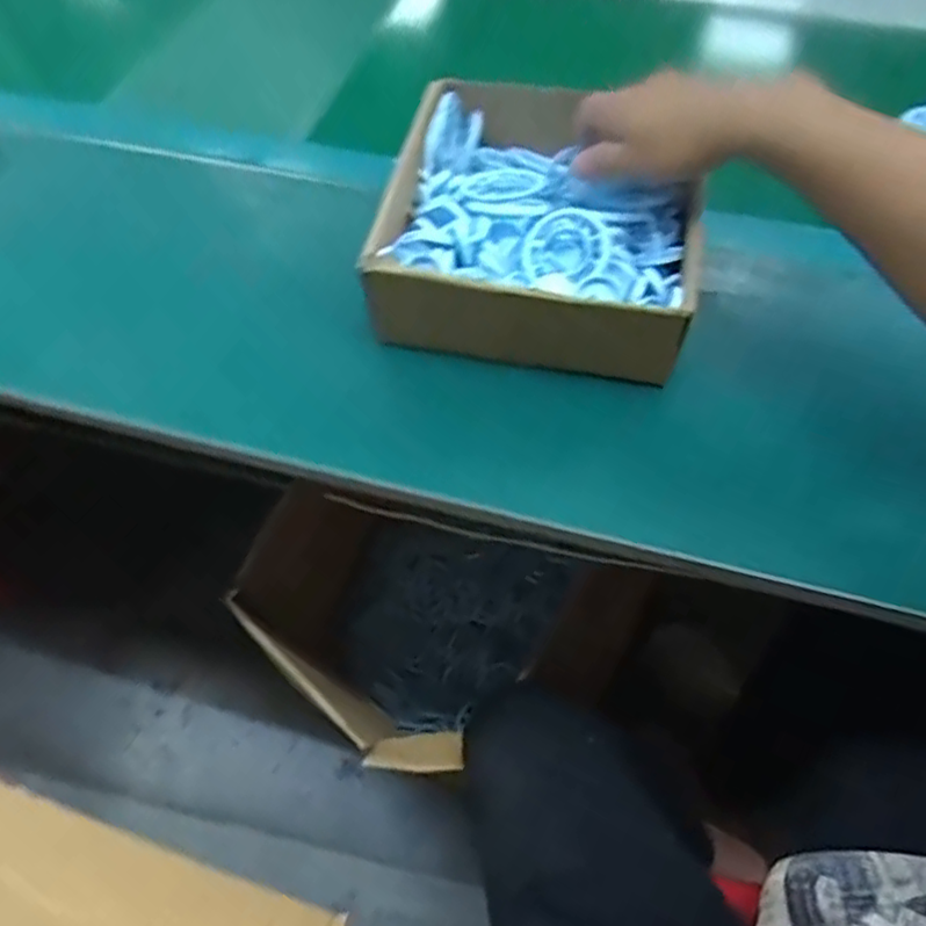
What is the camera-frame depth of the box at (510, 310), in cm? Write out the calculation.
Opposite edges: (358, 258), (703, 258)
Physical size across the view: about 24.1 cm
Apparent size = 703 - 358 = 345 px
Focal length: about 750 px
Depth = focal length * physical size / apparent size = 750 * 24.1 / 345 = 52.4 cm
